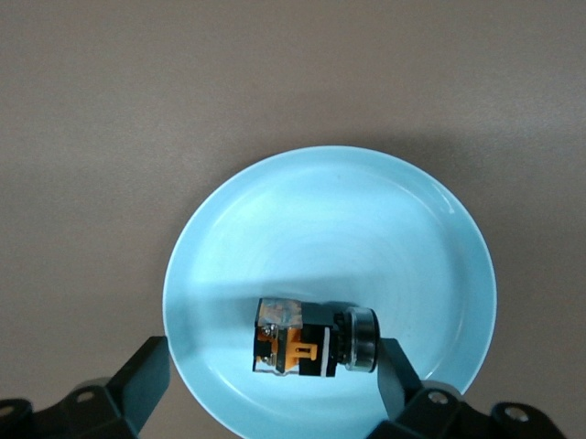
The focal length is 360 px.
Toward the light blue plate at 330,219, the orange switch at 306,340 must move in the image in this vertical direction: up.
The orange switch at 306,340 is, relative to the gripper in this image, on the right.
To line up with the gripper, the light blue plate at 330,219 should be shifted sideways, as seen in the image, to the left.
